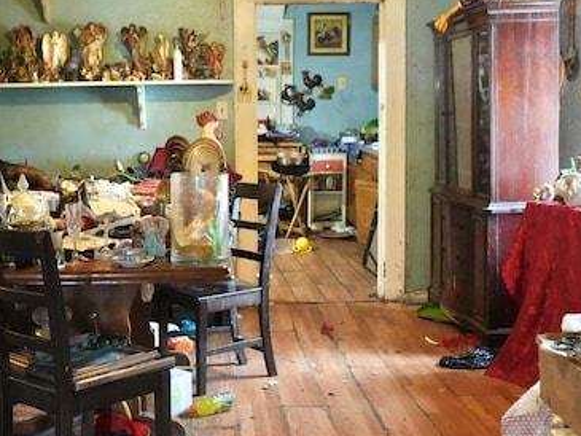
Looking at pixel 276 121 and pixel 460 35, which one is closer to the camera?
pixel 460 35

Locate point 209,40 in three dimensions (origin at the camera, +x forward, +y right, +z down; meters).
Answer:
(5.30, -0.50, -1.10)

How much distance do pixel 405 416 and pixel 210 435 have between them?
0.80 meters

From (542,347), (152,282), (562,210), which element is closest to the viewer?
(542,347)

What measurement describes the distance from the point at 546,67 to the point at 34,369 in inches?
117

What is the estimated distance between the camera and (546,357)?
6.79 feet

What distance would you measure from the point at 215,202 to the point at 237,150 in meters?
2.40

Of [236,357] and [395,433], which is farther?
[236,357]

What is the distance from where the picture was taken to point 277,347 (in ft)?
14.9

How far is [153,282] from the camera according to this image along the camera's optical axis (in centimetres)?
284

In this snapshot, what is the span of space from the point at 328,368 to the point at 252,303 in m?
0.56

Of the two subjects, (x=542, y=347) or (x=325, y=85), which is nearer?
(x=542, y=347)

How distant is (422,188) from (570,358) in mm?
3555

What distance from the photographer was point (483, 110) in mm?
4413

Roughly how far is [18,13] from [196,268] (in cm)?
300

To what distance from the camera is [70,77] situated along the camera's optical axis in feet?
16.8

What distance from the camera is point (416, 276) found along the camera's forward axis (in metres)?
5.58

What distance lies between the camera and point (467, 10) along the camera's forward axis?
4.51 metres

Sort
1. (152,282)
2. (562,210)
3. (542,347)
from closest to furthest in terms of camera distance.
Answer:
(542,347) < (152,282) < (562,210)

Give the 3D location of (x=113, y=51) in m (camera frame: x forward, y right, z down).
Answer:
(5.25, -1.09, -1.03)

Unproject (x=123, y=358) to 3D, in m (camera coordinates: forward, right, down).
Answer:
(2.58, -0.50, 0.42)

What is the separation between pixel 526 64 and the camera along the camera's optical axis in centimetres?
432

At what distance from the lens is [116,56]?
5255mm
